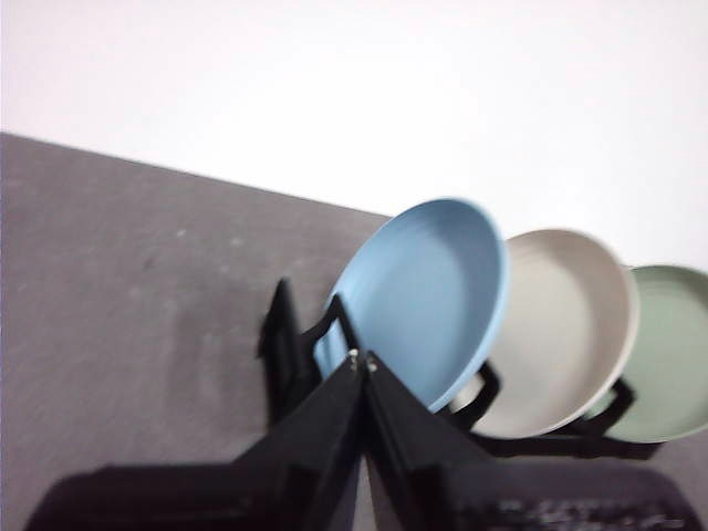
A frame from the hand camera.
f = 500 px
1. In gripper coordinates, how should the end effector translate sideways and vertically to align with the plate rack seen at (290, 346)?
left by 2.0 inches, down by 4.3 inches
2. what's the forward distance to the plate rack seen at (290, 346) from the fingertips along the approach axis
about 8.0 inches
